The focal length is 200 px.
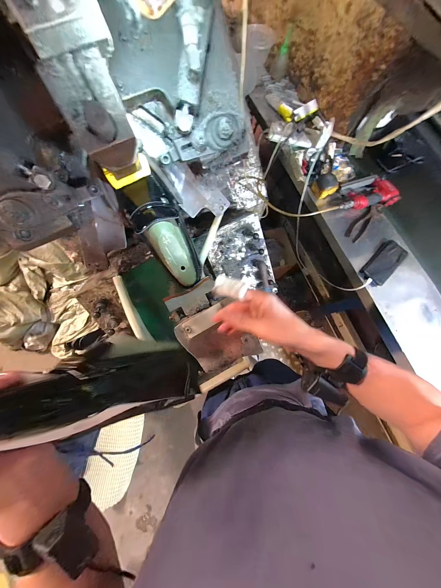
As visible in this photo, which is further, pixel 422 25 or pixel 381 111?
pixel 381 111

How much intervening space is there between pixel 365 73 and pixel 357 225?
456mm

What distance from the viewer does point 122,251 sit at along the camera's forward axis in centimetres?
55.4

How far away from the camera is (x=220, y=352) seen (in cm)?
42.5

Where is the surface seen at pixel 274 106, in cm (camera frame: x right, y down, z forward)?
(23.6, -81.8, 86.6)

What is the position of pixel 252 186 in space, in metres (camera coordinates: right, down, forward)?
(0.148, -0.504, 0.930)

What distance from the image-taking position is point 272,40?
0.844 meters

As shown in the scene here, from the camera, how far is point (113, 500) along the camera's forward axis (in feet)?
2.844

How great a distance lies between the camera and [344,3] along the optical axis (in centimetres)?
59.0

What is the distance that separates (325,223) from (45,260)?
6.711ft

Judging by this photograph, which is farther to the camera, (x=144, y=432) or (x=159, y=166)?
(x=144, y=432)

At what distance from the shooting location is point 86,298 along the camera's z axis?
0.662m

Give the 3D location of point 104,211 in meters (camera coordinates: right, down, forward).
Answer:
(-0.229, -0.162, 0.392)

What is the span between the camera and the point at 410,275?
29.09 inches

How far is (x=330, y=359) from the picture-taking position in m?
0.310

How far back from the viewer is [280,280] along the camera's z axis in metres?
1.621

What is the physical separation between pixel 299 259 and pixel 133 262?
1200 millimetres

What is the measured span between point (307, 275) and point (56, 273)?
6.407 feet

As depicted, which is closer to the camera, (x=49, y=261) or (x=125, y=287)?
(x=125, y=287)

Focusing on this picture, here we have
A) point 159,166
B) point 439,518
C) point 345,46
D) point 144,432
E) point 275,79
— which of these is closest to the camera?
point 439,518

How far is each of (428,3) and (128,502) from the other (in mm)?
2505

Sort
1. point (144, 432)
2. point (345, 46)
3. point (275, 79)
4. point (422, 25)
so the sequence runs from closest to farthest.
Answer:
point (422, 25), point (345, 46), point (275, 79), point (144, 432)

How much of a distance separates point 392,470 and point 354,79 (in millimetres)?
1040
